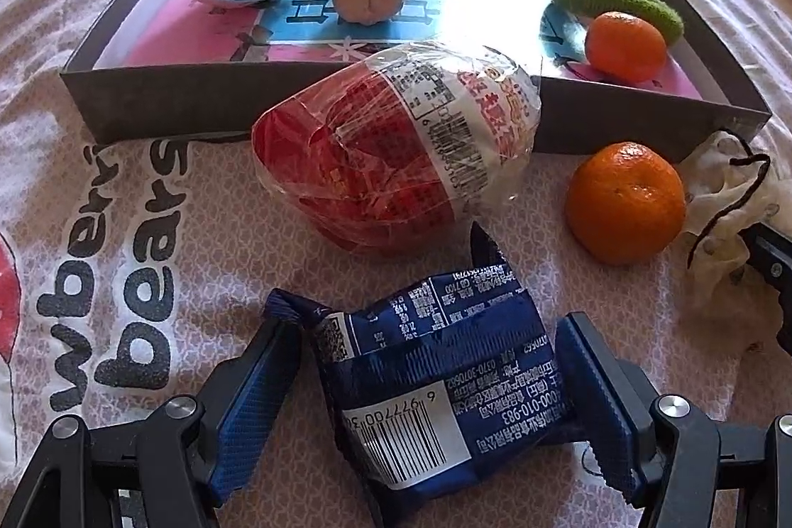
I want a half-size crop that excludes the green scrunchie. Which half do I discard, right or left?
Right
Is the green scrunchie most distant from the right or left edge of the photo?
Left
If the red-and-white wrapped egg at (397, 155) and the green scrunchie were slid sideways until both sat on one line of sight from the camera, which would be hidden behind the other, the green scrunchie or the red-and-white wrapped egg at (397, 155)?
The green scrunchie
